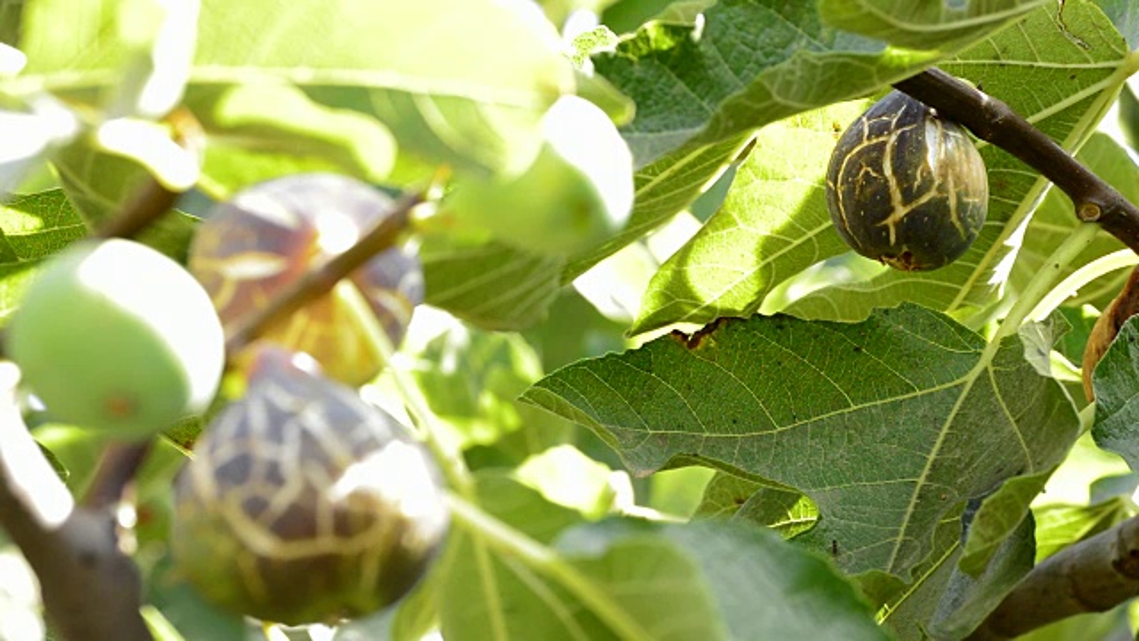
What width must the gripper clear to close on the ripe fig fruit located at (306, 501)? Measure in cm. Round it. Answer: Approximately 4 centimetres
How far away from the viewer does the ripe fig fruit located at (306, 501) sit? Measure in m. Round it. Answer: Approximately 0.39 metres
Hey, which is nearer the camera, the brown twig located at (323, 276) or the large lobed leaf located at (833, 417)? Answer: The brown twig
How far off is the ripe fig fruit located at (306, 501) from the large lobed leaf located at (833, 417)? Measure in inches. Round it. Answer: Approximately 12 inches
